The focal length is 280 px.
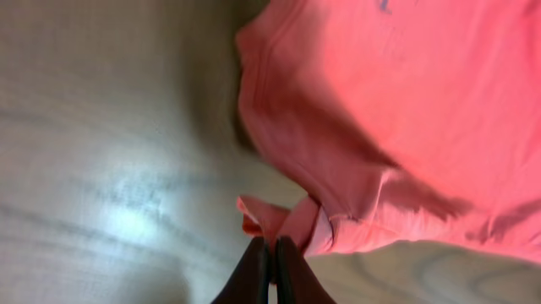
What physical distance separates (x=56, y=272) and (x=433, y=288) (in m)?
0.375

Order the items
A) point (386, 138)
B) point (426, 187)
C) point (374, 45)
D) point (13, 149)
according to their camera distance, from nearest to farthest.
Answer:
point (13, 149) → point (374, 45) → point (386, 138) → point (426, 187)

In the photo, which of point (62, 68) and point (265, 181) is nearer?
point (62, 68)

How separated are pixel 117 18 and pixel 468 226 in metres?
0.399

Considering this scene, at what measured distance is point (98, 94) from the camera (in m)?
0.187

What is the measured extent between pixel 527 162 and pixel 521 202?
0.051 m

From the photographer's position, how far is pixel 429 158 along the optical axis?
0.929 ft

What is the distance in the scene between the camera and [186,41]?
0.198 m

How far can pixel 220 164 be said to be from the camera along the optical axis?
0.220 m

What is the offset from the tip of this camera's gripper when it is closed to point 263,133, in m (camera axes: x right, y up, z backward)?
(-0.007, 0.050, -0.128)

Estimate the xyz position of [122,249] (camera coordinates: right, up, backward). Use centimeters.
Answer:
(-11.5, -7.4, -20.8)

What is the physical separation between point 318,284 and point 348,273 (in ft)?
0.805

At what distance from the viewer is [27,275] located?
0.192 metres

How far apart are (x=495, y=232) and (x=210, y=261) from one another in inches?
13.25

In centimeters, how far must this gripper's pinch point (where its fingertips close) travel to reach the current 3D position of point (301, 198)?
15.2

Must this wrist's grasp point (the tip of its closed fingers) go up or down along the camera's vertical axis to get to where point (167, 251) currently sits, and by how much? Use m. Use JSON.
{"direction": "down", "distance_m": 0.046}

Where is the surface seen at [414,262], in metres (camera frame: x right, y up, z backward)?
(0.158, -0.122, -0.304)

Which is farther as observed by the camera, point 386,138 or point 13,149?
point 386,138

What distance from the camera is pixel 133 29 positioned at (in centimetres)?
18.6

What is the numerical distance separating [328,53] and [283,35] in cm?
4.1

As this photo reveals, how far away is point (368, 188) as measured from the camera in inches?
9.93

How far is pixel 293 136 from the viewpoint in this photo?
23.0 cm

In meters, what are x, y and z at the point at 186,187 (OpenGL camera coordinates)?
(-0.068, -0.027, -0.215)

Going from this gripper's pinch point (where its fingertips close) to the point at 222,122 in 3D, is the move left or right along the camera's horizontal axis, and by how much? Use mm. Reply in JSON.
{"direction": "left", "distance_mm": 38}

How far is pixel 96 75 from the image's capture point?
7.26 inches

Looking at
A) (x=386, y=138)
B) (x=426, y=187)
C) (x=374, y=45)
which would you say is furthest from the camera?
(x=426, y=187)
